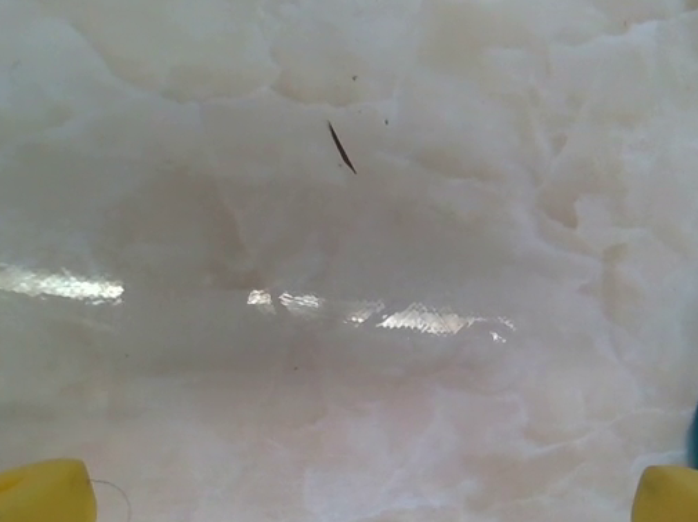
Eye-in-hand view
What distance is the spot at pixel (400, 20) from the camera at? (in centimetres) Roughly is fine. Leave out the unit.
13
depth from camera for the spot at pixel (183, 211)
(in centimetres) Roughly is fine. Leave out the unit.
12
Need depth of the spot at pixel (407, 115) from the camera. (in centimetres) Roughly is fine. Leave out the unit.
13
Estimate the distance between the camera and the spot at pixel (487, 171). (in centimetres) Roughly is fine. Leave out the unit.
14
Compute the depth of the spot at pixel (505, 13) in camera coordinates. (in centimetres) Roughly is fine. Leave out the unit.
14
Where along the depth axis is the spot at pixel (433, 387), counting from the camera? (in centimetres) Roughly is fine. Leave out the unit.
14
